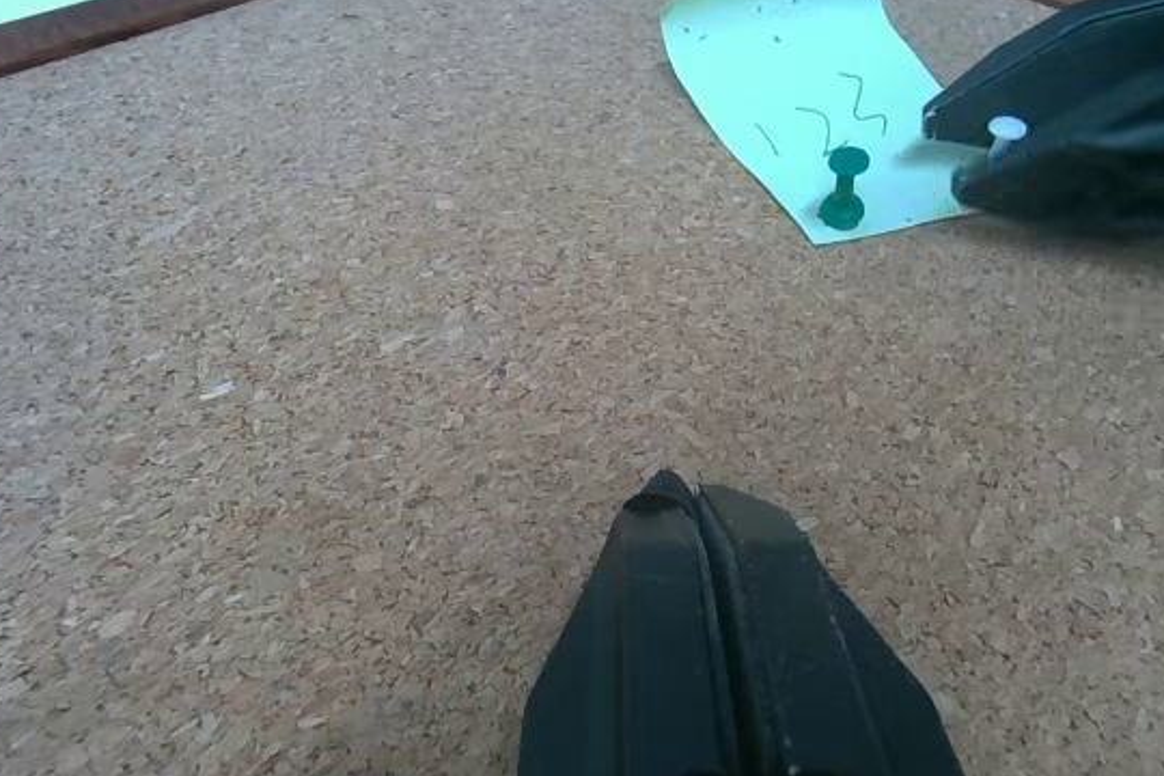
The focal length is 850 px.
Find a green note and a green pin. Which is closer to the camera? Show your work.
Green note: at (792, 61), depth ≈ 19.2 cm
Green pin: at (841, 212), depth ≈ 15.0 cm
Compare the depths: 15.0 < 19.2
Closer to the camera: green pin
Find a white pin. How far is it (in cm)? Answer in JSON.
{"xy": [1007, 130], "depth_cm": 15.3}
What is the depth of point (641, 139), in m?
0.167
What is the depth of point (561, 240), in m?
0.144
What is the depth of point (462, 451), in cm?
11.2
